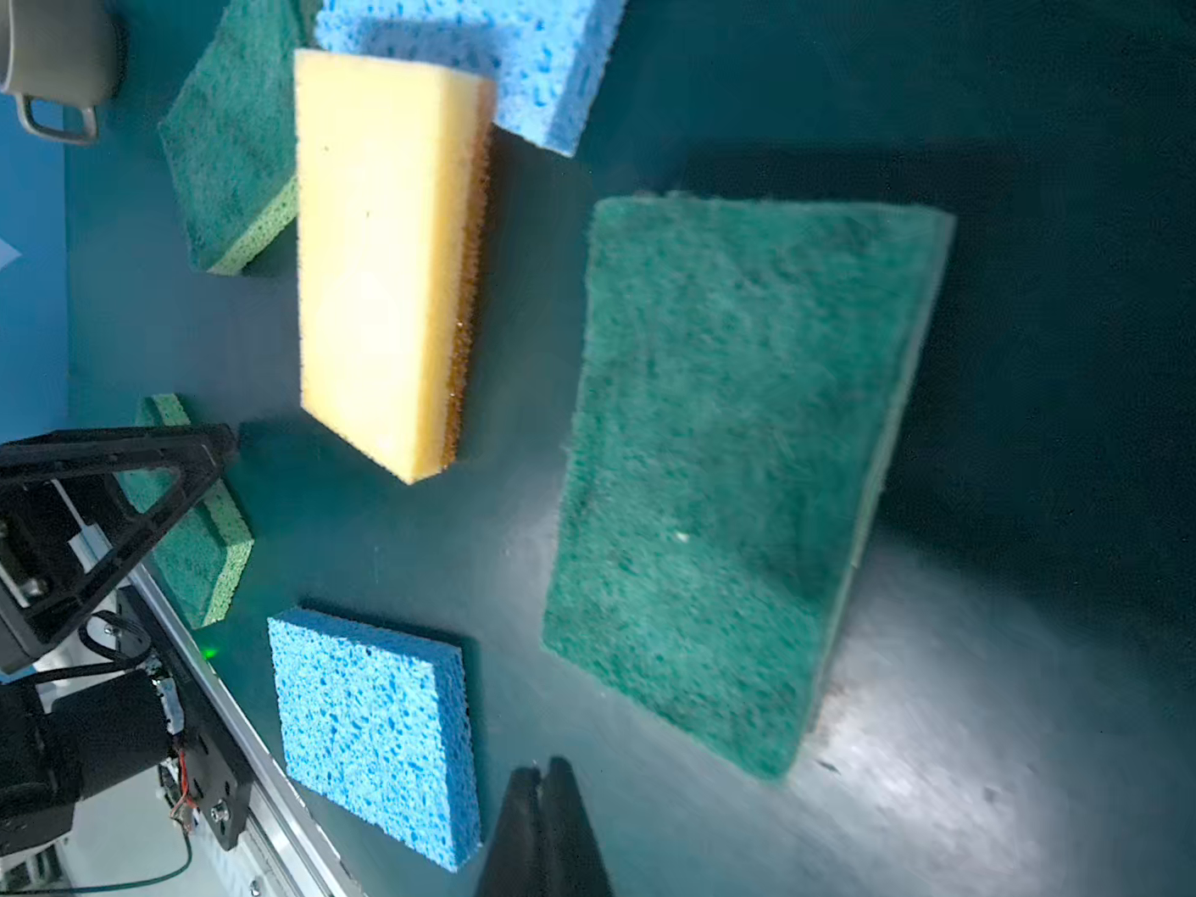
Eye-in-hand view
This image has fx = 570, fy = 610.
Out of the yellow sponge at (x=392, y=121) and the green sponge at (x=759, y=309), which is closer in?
Comparing the yellow sponge at (x=392, y=121) with the green sponge at (x=759, y=309), the nearer to the camera is the green sponge.
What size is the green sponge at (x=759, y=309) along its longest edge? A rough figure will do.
Physically, the green sponge at (x=759, y=309) is about 0.11m in length.
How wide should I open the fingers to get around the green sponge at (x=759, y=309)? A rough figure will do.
To grasp the green sponge at (x=759, y=309), the gripper must open about 0.07m.
